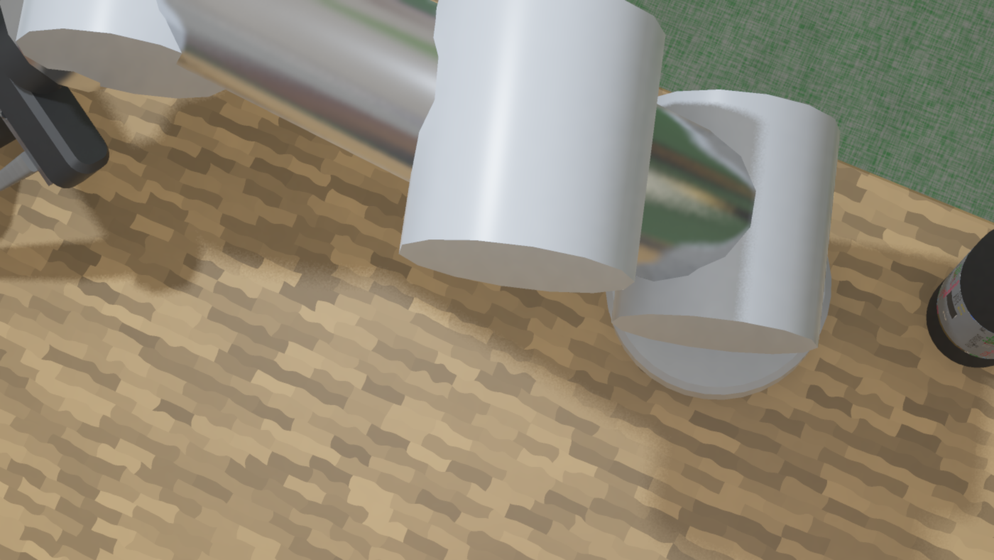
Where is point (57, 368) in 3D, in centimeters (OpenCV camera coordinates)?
(-28.5, 5.7, 101.1)

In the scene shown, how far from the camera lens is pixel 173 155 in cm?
102.9

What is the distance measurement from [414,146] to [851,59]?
47.01 inches

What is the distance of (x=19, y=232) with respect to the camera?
103.1 cm

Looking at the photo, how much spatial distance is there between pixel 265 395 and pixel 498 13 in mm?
418

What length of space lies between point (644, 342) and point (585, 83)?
32.2cm

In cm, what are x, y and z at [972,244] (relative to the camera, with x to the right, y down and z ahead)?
(29.2, -2.2, 96.1)

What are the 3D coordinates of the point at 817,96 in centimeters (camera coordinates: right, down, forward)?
(36.2, -20.7, 176.4)

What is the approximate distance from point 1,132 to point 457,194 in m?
0.465

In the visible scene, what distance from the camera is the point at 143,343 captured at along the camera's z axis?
1.007 metres

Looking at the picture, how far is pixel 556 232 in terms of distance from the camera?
0.630 m

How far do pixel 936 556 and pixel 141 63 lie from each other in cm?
53.8

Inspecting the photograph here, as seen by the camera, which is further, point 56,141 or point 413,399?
point 413,399

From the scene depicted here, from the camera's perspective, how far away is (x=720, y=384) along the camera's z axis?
3.042 ft

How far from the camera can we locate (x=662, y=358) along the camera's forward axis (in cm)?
93.4

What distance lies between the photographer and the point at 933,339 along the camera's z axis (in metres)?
0.948

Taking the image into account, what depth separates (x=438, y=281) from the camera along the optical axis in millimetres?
994

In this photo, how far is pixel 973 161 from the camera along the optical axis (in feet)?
5.679

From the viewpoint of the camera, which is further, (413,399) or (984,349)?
(413,399)

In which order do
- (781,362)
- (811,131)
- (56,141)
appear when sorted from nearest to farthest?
(811,131), (56,141), (781,362)

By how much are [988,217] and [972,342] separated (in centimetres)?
88.7

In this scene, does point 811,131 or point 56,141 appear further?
point 56,141

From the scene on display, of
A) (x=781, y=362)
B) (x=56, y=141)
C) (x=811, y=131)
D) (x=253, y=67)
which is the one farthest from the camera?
(x=781, y=362)
